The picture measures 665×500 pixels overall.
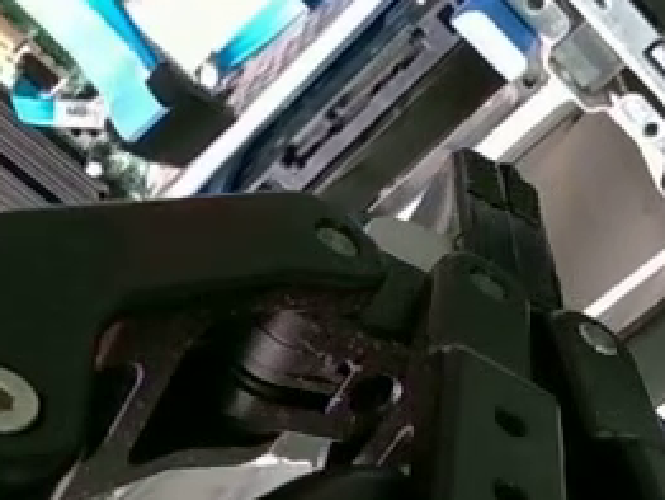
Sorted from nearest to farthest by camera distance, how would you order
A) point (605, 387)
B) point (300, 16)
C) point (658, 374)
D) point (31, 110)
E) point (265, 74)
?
1. point (605, 387)
2. point (658, 374)
3. point (265, 74)
4. point (300, 16)
5. point (31, 110)

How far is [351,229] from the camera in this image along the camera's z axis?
0.124 metres

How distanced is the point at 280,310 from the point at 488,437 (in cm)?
3.1

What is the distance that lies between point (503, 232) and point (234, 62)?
0.155 meters

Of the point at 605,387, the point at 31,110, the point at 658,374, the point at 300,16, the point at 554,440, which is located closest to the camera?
the point at 554,440

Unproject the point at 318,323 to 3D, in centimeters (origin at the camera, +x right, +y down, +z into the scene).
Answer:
(-0.1, 0.8, 11.5)

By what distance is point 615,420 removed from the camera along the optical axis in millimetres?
110

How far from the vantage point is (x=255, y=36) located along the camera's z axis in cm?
28.3

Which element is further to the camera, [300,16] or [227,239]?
[300,16]

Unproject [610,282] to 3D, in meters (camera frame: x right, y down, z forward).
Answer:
(0.061, 0.007, 0.217)

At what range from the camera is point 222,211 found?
11.3 centimetres

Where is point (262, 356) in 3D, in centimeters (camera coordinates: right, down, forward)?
(-0.8, 1.2, 11.5)

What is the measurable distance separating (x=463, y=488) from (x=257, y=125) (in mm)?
147

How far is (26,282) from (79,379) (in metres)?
0.012

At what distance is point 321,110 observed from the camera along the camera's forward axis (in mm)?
212

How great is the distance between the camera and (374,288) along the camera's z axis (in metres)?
0.120

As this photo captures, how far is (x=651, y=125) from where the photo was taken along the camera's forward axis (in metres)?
0.200

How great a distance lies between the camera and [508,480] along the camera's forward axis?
0.085 m

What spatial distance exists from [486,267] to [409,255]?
1.4cm

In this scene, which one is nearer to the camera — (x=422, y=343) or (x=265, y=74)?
(x=422, y=343)

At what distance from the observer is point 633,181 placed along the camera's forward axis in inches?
10.73

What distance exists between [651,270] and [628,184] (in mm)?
75
